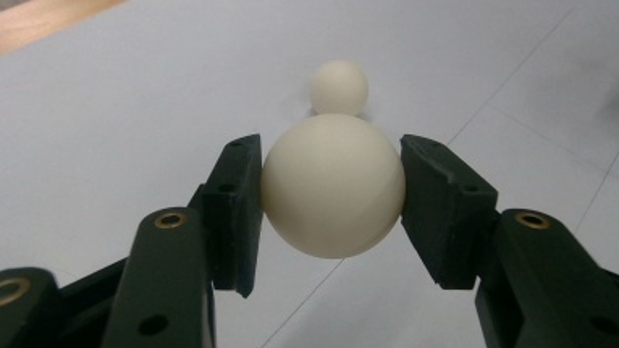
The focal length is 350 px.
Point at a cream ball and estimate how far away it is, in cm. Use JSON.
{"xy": [333, 186], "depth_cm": 9.8}
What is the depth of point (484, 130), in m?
0.25
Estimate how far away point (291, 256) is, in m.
0.19
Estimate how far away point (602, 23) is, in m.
0.34
